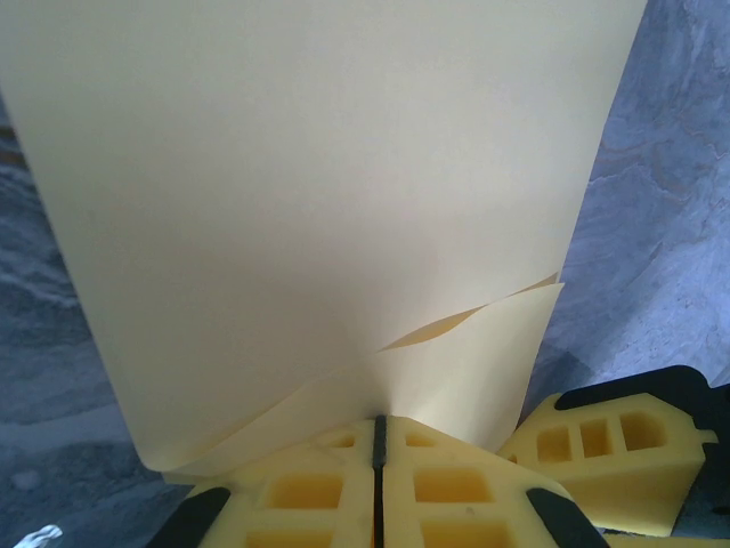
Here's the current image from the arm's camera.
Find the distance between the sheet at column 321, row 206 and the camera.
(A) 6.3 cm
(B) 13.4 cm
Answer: A
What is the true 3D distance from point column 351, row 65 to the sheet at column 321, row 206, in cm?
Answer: 1.9 cm
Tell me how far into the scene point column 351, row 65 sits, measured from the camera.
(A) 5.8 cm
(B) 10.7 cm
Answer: A
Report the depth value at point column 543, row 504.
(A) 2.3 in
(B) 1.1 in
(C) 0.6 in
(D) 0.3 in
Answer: A
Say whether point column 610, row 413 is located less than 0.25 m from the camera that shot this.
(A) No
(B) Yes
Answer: B
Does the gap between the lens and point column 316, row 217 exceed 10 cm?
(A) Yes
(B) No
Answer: B
